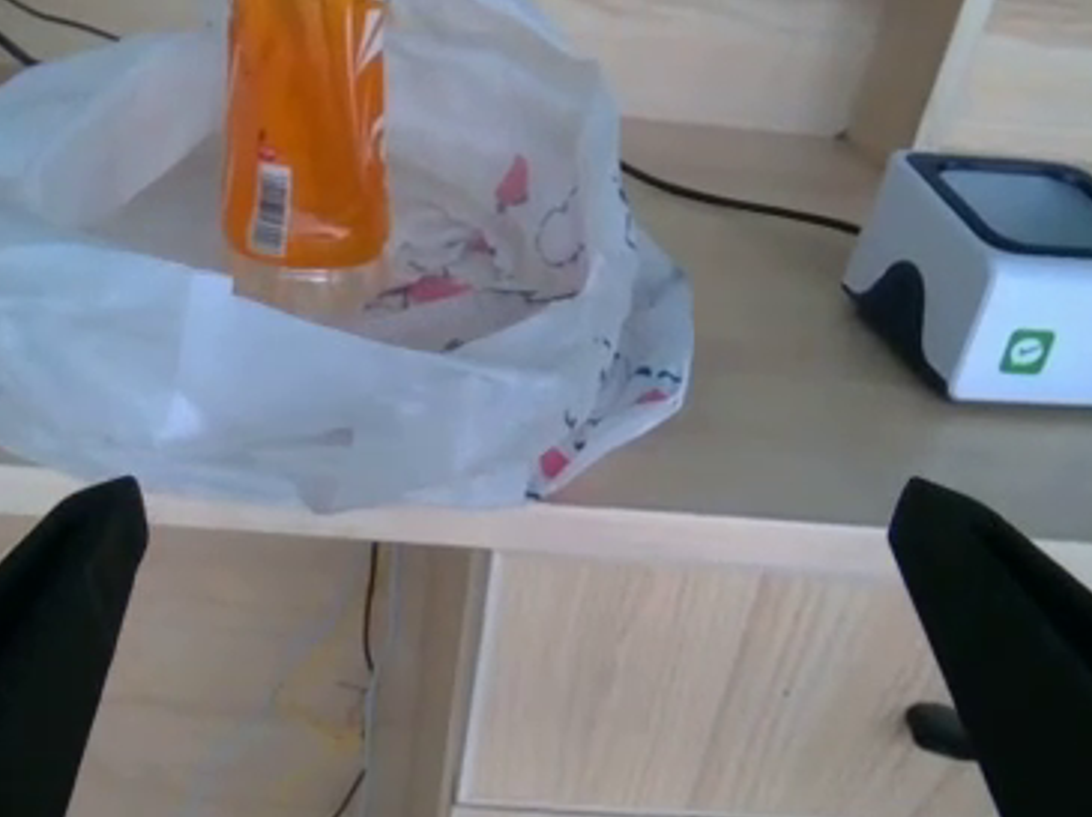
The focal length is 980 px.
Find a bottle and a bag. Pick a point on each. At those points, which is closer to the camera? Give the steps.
Bottle: pixel (306, 181), depth ≈ 37.3 cm
Bag: pixel (118, 369), depth ≈ 19.7 cm
Depths: 19.7 < 37.3
Closer to the camera: bag
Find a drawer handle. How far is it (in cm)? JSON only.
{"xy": [922, 719], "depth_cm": 36.1}
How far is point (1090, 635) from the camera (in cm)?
9.8
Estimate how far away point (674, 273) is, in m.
0.374
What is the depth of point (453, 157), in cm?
48.0
